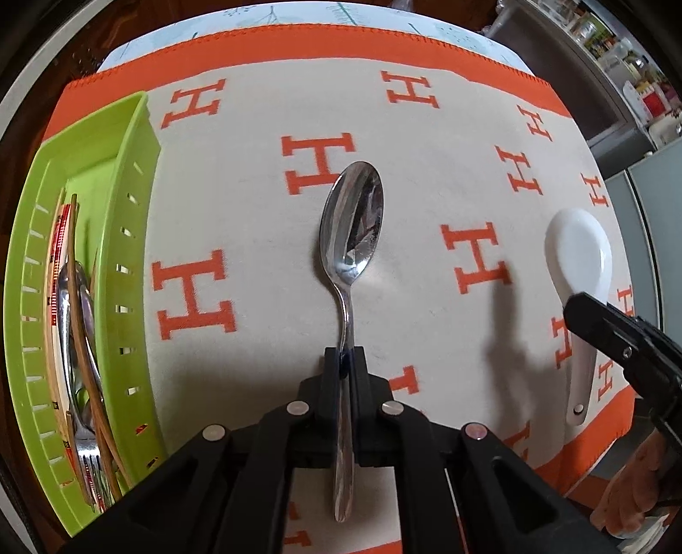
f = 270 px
Estimate depth: point column 337, row 506. (in cm)
=> 11.5 centimetres
What's the 3D distance point column 147, row 327 to point column 464, row 444, in cm?
=> 15.8 centimetres
Compare the depth of point column 540, row 160 and point column 464, row 444; which is closer to the camera?
=> Point column 464, row 444
